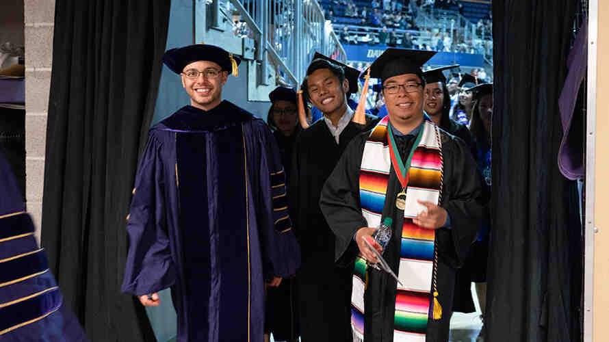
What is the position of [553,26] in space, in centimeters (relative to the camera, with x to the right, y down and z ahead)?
(118, -69, 265)

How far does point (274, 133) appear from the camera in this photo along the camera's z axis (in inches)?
163

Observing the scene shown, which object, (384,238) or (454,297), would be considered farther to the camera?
(454,297)

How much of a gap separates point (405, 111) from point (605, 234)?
3.15 feet

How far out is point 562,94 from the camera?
2541mm

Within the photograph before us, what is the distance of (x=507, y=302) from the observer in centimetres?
279

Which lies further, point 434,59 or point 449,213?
point 434,59

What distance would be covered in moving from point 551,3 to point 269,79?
4.44 meters

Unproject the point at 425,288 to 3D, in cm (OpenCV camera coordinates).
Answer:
(54, 53, 250)

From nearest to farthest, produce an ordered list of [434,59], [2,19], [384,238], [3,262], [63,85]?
[3,262] < [384,238] < [63,85] < [2,19] < [434,59]

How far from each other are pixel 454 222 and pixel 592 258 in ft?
1.83

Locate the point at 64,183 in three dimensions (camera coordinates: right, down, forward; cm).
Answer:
(-145, 8, 338)

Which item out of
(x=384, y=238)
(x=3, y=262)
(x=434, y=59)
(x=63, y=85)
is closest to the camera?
(x=3, y=262)

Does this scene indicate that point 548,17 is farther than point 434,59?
No

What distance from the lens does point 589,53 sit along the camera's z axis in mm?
2105

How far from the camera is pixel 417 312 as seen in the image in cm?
250

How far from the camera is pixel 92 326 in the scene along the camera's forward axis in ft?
11.1

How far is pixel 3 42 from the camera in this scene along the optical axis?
4605 mm

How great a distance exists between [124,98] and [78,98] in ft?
1.02

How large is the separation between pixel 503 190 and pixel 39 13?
3.02 meters

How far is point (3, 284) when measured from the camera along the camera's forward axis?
1353 millimetres

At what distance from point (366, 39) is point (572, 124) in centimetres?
1802

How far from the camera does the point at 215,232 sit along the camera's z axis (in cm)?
274
